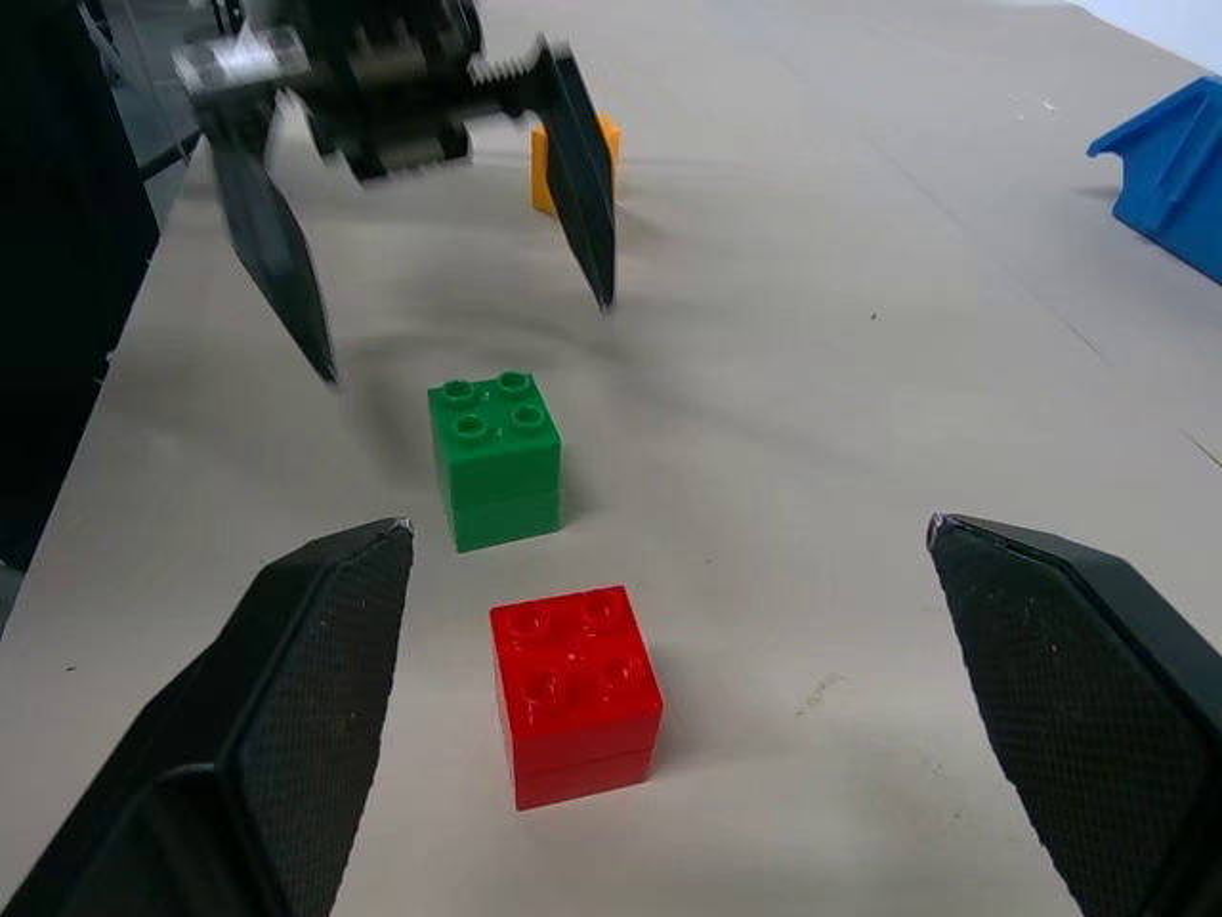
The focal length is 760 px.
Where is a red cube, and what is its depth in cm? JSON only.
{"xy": [579, 696], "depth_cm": 14.1}
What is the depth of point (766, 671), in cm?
18.5
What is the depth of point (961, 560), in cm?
9.4
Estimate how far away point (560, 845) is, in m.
0.154
